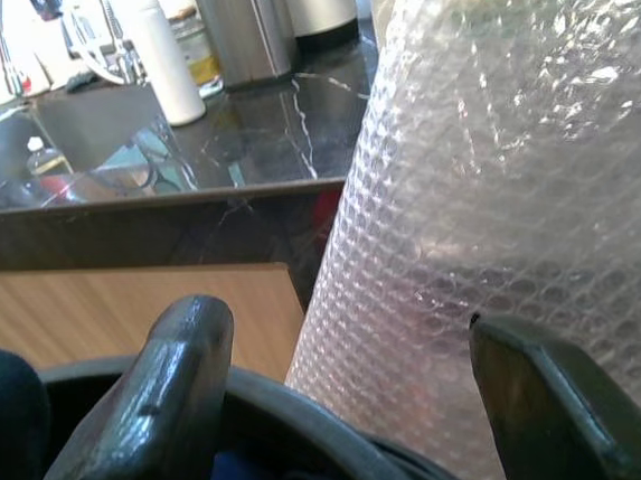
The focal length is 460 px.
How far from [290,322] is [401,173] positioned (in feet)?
1.217

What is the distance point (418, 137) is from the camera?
0.155m

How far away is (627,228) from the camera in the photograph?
14.0 cm

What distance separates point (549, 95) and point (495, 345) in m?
0.082

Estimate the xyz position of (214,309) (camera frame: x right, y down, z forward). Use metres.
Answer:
(-0.022, 0.014, 0.094)

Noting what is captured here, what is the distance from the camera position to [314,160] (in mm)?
438

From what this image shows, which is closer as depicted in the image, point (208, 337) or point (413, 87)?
point (208, 337)

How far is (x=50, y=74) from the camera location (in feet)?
3.063

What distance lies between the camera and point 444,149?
0.497ft

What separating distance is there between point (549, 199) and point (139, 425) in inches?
5.26

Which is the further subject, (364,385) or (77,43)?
(77,43)

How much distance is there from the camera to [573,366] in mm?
72

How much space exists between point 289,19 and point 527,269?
627mm

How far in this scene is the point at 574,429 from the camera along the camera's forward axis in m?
0.064

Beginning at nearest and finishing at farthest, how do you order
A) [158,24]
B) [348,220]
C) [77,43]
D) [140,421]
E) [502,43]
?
[140,421]
[502,43]
[348,220]
[158,24]
[77,43]

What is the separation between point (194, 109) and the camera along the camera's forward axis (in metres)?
0.606

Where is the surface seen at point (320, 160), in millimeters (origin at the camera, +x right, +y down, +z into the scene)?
(0, -75, 434)

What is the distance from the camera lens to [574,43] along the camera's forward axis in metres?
0.126

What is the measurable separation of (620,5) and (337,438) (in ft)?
0.458

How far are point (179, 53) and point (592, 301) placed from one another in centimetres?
58.9

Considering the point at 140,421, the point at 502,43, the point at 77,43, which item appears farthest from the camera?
the point at 77,43

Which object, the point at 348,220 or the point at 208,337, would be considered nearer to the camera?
the point at 208,337

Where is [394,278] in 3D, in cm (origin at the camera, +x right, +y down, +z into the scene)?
(2.9, 1.5, 18.2)
